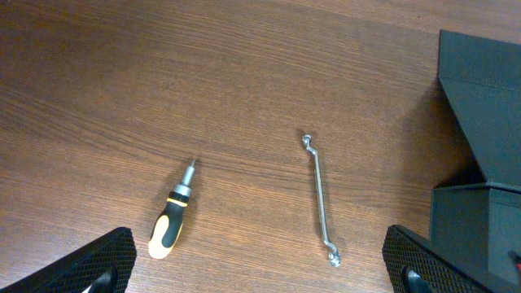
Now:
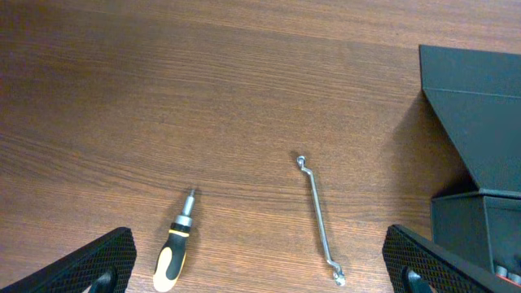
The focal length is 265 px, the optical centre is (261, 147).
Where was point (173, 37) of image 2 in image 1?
[183, 0]
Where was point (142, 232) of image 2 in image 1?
[140, 198]
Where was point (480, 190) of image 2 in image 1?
[487, 182]
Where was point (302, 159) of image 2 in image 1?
[308, 138]
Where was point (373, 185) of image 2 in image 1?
[377, 170]
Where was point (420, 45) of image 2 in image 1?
[441, 31]
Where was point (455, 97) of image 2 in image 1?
[471, 88]
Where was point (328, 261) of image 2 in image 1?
[325, 242]
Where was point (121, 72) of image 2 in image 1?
[126, 33]
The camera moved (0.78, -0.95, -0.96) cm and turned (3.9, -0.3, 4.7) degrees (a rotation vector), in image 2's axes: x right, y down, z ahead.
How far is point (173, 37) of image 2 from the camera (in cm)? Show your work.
In image 1: (183, 0)
Lens distortion: small
With the camera's turn undone = (183, 0) rotated by (-3.9, 0.3, -4.7) degrees = (176, 29)
Disparity in y = 29 - 37 = -8 px, too small to triangulate
Depth by eye ≈ 41.5 cm
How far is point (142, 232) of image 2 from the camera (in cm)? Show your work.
In image 1: (140, 198)
Lens distortion: small
With the camera's turn undone = (140, 198) rotated by (-3.9, 0.3, -4.7) degrees = (145, 227)
Disparity in y = 227 - 232 = -5 px, too small to triangulate
Depth by eye ≈ 33.4 cm
